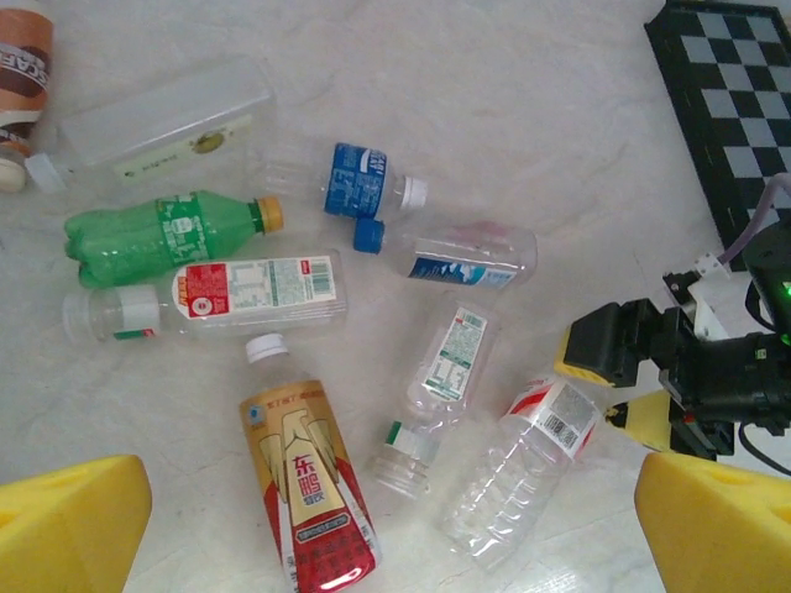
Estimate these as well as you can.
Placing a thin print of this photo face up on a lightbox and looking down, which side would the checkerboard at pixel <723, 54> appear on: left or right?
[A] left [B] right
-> B
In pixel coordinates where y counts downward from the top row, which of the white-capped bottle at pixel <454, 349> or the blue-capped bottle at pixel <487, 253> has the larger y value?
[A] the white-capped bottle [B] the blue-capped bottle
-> A
